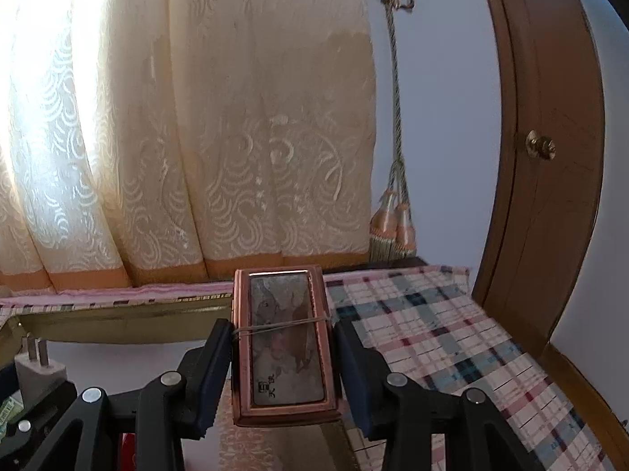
Input: I need the width of the copper-framed picture box at (285, 345). A rough figure will do.
Output: It measures about 37 mm.
Input: For the log: distance between the copper-framed picture box at (285, 345) and the pink patterned box at (252, 462)? A rough figure will do.
Output: Around 58 mm, point to point.
